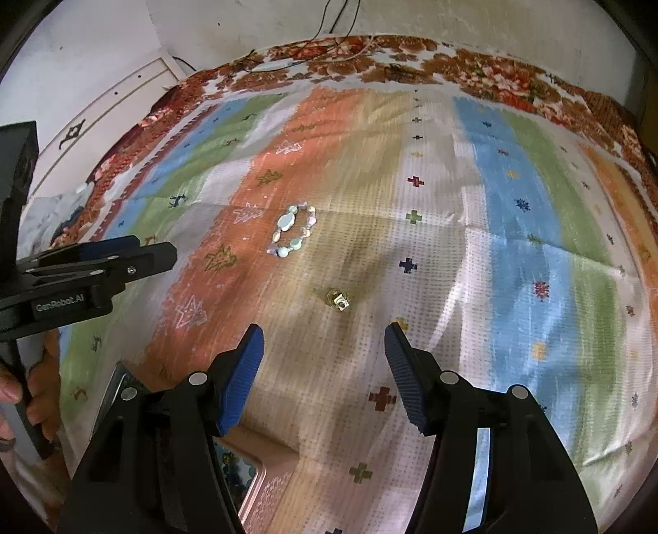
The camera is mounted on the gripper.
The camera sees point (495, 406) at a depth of 6.2 cm.
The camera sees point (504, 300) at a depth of 18.3 cm.
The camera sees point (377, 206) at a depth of 25.6 cm.
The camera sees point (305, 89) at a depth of 49.0 cm.
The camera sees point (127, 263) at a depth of 10.6 cm.
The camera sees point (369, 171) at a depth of 29.1 cm.
